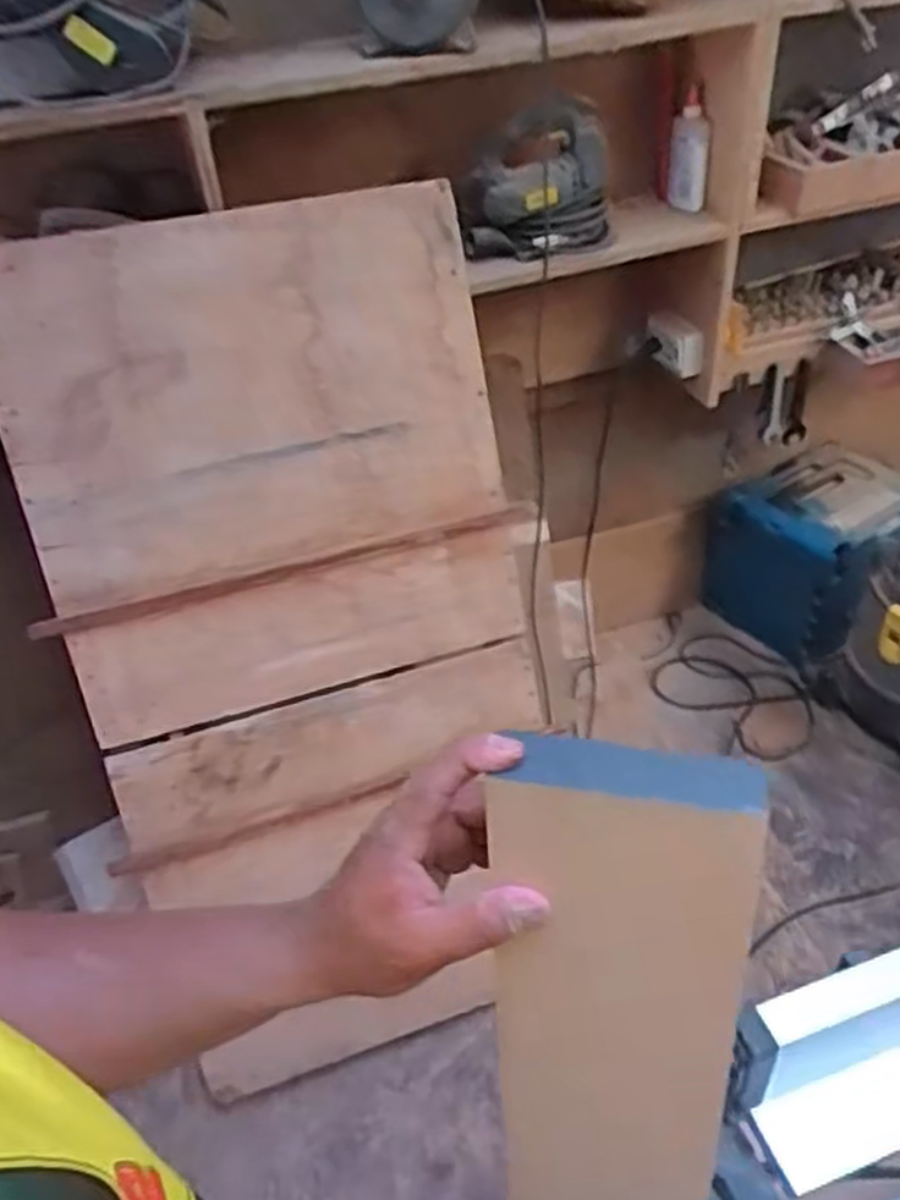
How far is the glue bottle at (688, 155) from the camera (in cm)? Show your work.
Opposite edges: (695, 83), (683, 211)
Physical span across the view ≈ 19.3 cm
Apparent span = √((695 - 683)² + (211 - 83)²) = 129 px
Focal length ≈ 920 px
Distance = focal length × physical span / apparent span = 920 × 19.3 / 129 = 137.6 cm
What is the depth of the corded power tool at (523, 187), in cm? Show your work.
Opposite edges: (535, 104), (535, 260)
Physical span across the view ≈ 22.0 cm
Apparent span = 260 - 104 = 156 px
Distance = focal length × physical span / apparent span = 920 × 22.0 / 156 = 129.7 cm
